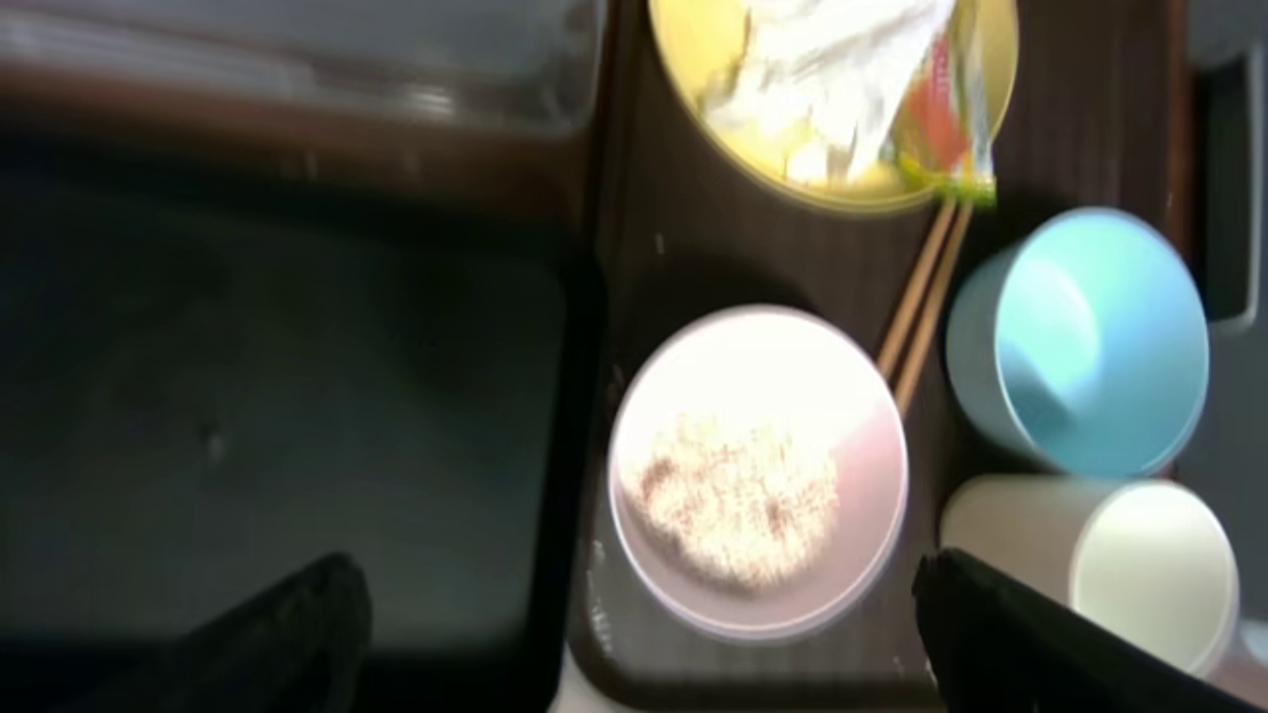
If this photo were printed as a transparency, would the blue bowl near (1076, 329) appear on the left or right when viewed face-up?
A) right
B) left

A

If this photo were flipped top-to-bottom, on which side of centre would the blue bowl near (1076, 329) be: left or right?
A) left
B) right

B

